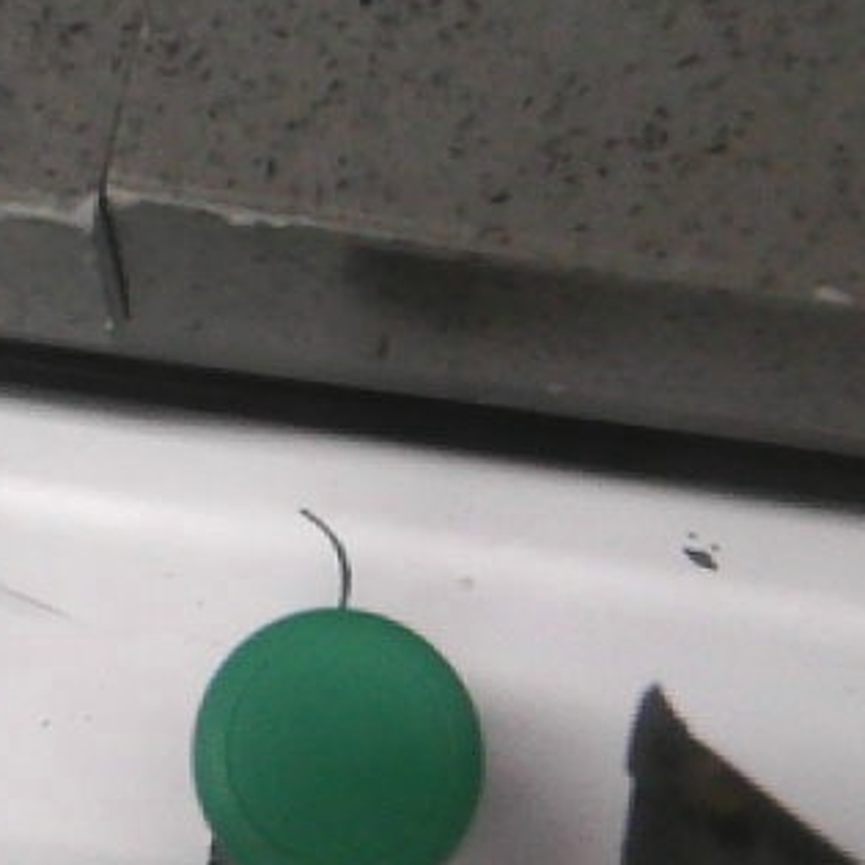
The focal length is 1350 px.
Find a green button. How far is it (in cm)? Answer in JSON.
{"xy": [336, 748], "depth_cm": 18.2}
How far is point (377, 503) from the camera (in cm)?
27.0
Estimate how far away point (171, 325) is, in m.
0.220
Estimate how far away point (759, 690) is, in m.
0.258
